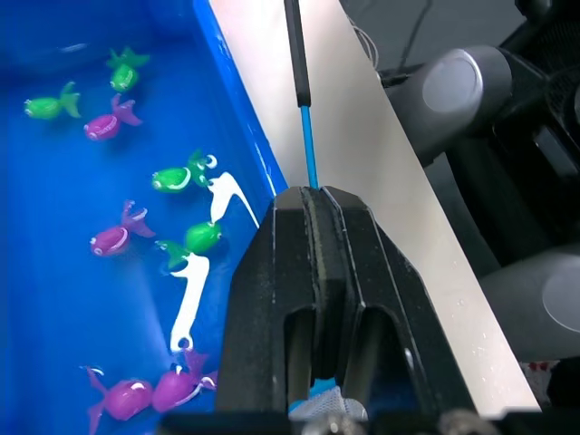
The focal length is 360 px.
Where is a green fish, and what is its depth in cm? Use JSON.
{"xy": [47, 108], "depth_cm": 24.9}
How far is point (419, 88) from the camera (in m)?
0.419
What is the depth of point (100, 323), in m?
0.204
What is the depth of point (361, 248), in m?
0.065
